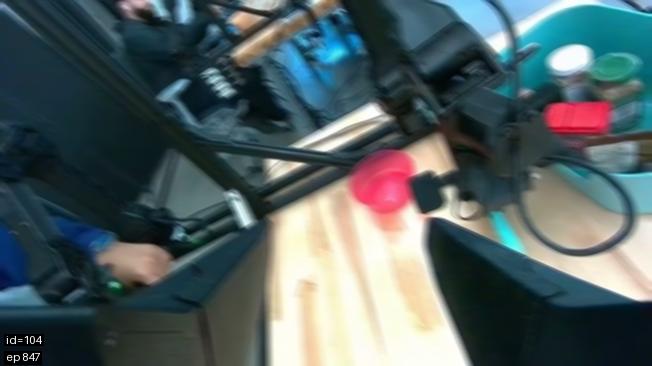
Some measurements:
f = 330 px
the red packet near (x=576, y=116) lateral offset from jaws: Right: 30.6 cm
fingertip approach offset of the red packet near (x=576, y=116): 31.9 cm
